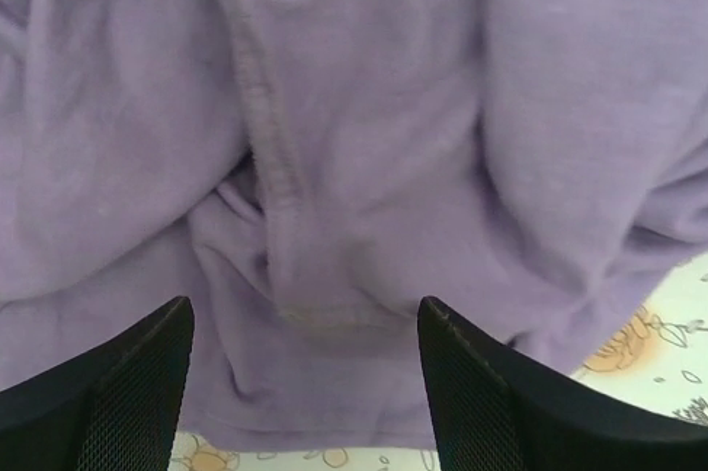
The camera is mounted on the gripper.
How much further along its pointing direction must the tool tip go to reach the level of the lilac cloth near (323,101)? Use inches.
1.4
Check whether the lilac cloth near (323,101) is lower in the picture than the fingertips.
no
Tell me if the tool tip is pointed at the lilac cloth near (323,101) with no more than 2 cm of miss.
no
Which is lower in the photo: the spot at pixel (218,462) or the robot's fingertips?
the spot at pixel (218,462)
